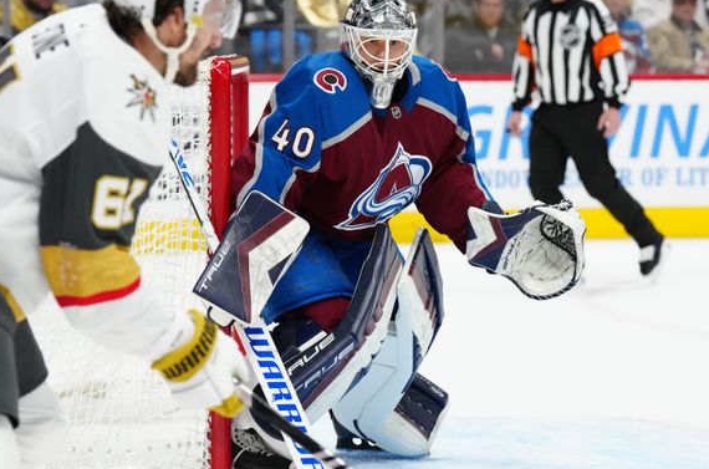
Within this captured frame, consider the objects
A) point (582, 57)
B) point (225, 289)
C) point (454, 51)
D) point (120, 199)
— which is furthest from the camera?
point (454, 51)

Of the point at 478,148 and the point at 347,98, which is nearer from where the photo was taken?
the point at 347,98

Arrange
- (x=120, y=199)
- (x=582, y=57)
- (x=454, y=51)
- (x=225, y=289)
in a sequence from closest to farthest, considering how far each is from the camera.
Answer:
(x=120, y=199)
(x=225, y=289)
(x=582, y=57)
(x=454, y=51)

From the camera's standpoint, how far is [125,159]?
13.4 ft

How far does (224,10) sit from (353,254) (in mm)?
2379

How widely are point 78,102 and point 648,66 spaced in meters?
11.5

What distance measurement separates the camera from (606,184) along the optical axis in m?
12.4

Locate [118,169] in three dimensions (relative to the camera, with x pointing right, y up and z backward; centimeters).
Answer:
(-30, 8, -407)

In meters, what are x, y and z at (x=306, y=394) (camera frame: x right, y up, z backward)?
(-0.10, -0.32, -6.34)

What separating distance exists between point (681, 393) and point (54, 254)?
15.3 feet

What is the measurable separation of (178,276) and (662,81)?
7.64 metres

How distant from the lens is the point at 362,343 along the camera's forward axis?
251 inches

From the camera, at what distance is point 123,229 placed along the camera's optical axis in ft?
13.6

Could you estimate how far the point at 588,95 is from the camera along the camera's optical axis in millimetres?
12423

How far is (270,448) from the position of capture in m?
6.50

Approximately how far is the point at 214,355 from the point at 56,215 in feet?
1.41

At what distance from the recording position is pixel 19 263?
4.22m

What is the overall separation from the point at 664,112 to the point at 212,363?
10.2 meters

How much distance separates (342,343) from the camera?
20.8 ft

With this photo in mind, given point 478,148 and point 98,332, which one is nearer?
point 98,332

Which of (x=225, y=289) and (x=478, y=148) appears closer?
(x=225, y=289)

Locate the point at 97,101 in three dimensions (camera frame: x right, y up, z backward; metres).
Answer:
(-0.33, 0.17, -4.08)

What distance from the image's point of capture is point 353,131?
6.39 m
